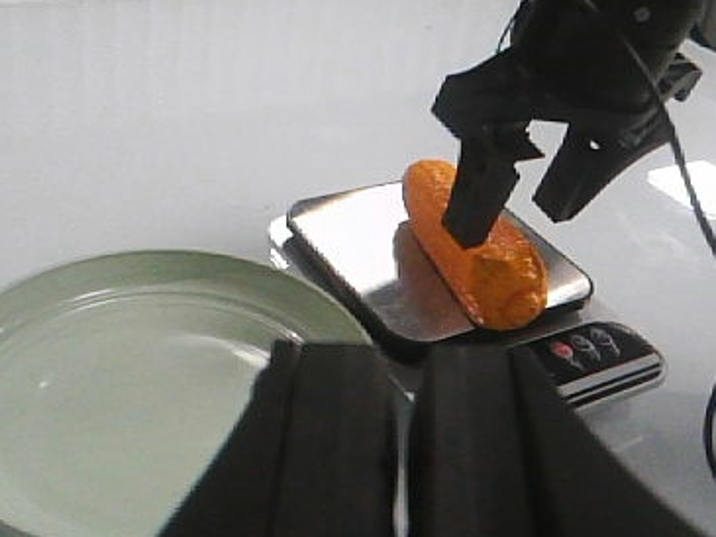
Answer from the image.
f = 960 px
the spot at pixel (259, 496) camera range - 8.4 cm.
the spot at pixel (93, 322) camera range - 49.3 cm.
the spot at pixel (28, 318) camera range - 47.6 cm.
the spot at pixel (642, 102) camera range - 39.9 cm.
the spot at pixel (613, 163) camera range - 44.8 cm.
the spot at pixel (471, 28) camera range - 96.3 cm.
